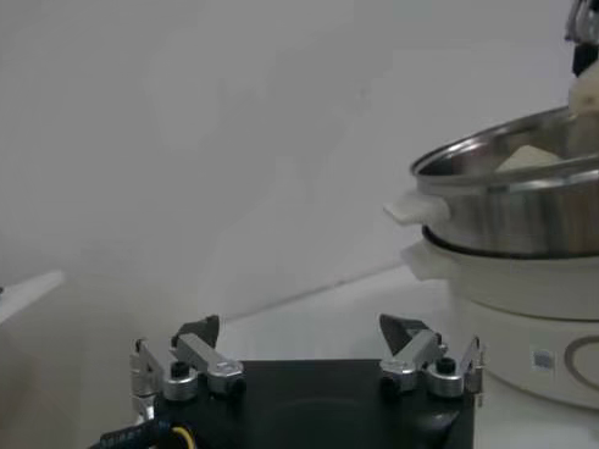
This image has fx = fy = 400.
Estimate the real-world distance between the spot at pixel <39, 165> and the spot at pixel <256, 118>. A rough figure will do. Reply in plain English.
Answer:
About 39 centimetres.
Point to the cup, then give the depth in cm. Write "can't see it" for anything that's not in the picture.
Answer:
can't see it
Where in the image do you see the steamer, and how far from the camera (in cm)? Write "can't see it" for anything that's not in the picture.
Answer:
<569, 212>, 29 centimetres
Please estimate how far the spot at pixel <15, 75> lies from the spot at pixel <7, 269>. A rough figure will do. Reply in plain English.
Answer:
It comes to 35 centimetres.
